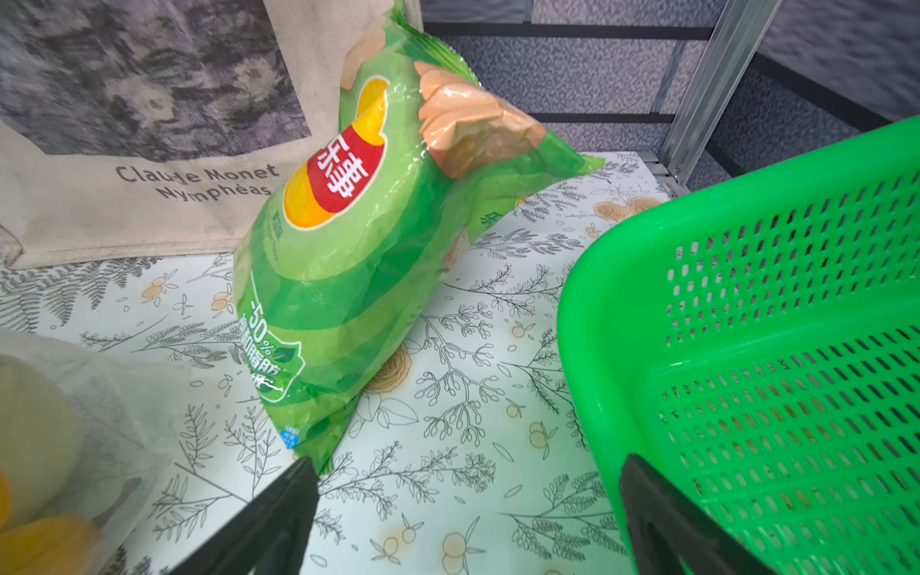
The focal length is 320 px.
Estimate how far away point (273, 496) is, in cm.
7.6
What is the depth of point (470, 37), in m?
0.353
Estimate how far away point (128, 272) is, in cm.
25.8
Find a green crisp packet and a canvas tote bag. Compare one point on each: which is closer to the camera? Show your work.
Green crisp packet: at (368, 268), depth ≈ 14.1 cm
Canvas tote bag: at (148, 208), depth ≈ 25.7 cm
Depths: 14.1 < 25.7
Closer to the camera: green crisp packet
